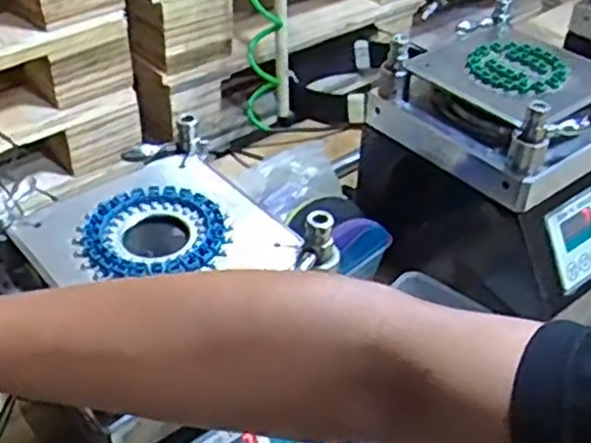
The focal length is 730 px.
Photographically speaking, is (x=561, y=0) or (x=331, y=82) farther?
(x=561, y=0)

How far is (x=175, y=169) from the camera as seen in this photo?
0.632 m

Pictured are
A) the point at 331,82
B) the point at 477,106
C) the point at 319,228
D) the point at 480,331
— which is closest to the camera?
the point at 480,331

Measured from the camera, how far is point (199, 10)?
106.7 cm

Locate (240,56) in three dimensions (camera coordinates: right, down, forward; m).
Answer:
(-0.090, -0.269, 1.199)

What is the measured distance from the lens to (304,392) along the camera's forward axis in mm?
310

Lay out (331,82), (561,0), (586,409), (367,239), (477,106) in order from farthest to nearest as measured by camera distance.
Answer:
(561,0)
(331,82)
(367,239)
(477,106)
(586,409)

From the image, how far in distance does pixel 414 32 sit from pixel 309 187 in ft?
2.173

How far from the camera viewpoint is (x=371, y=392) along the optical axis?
303 mm

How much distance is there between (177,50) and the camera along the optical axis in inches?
42.49

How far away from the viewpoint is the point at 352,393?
30.6 centimetres

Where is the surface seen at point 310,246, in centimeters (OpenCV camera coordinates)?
(1.1, 1.9, 54.8)

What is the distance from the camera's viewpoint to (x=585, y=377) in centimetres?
26.0

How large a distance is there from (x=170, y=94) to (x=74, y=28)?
191mm

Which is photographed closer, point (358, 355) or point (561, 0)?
point (358, 355)

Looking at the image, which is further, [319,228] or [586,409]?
[319,228]

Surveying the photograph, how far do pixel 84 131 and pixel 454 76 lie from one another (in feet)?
1.867

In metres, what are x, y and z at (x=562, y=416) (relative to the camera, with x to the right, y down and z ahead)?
(0.094, 0.068, 0.258)

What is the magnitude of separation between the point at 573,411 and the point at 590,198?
0.576 meters

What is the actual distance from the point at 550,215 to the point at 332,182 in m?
0.267

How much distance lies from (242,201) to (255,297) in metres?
0.280

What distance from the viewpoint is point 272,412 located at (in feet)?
1.049

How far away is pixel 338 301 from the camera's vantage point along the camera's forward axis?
0.312m
